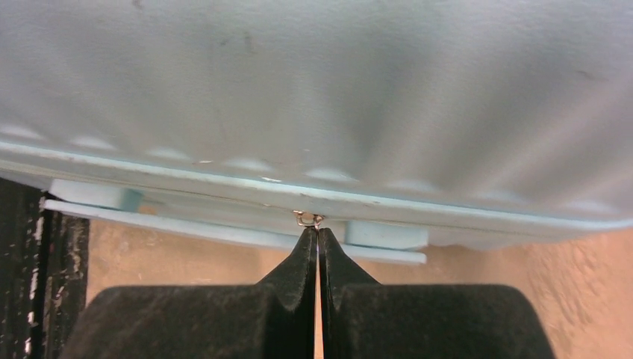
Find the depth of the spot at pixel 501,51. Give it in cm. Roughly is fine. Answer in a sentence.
The range from the camera to the spot at pixel 501,51 is 6cm.

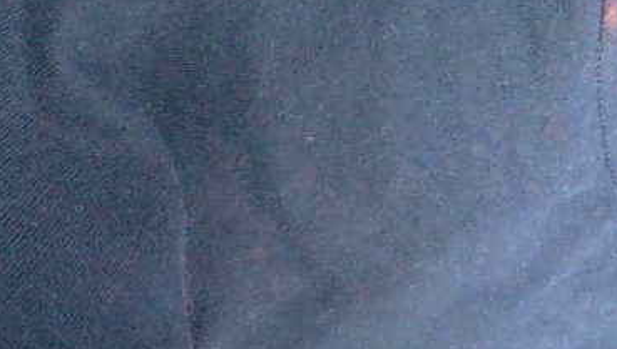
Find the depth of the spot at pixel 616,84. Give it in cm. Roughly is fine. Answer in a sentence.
The range from the camera to the spot at pixel 616,84 is 19cm.

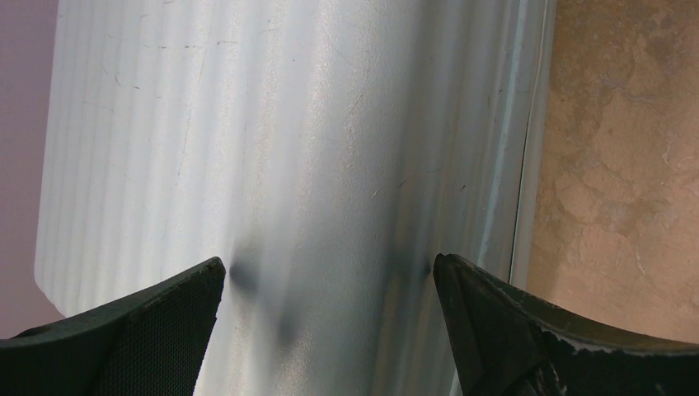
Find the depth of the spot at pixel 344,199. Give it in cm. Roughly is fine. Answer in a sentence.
The range from the camera to the spot at pixel 344,199 is 13cm.

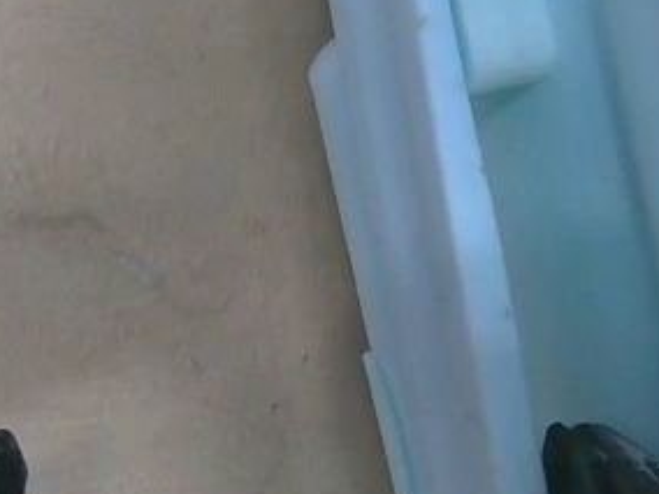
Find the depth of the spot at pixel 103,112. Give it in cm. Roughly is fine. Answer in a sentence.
The range from the camera to the spot at pixel 103,112 is 20cm.

